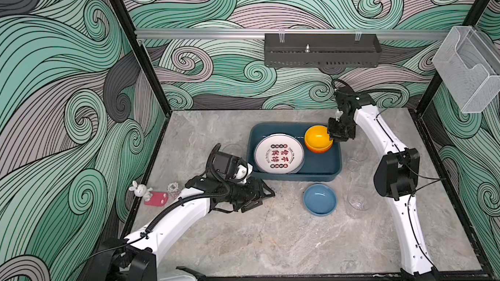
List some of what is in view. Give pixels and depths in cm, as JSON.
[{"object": "clear glass near bowls", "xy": [359, 201], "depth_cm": 93.1}, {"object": "clear glass", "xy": [355, 154], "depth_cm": 106.6}, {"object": "white rabbit figurine", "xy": [139, 189], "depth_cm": 89.0}]
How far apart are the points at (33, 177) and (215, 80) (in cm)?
71.1
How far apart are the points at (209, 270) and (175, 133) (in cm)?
60.6
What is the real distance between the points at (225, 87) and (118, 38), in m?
0.442
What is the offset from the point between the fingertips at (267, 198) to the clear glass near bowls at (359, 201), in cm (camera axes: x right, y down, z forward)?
31.5, 3.9, 10.6
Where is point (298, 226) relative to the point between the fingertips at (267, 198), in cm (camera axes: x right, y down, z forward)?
10.0, 11.2, 6.7
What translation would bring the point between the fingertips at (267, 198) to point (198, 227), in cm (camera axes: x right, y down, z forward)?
-23.5, 11.5, 6.4
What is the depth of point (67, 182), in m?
0.705
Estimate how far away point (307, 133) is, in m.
1.075
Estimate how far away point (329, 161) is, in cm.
104.3
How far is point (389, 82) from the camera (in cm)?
117.9
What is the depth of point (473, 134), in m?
0.952
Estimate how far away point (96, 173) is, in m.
0.813
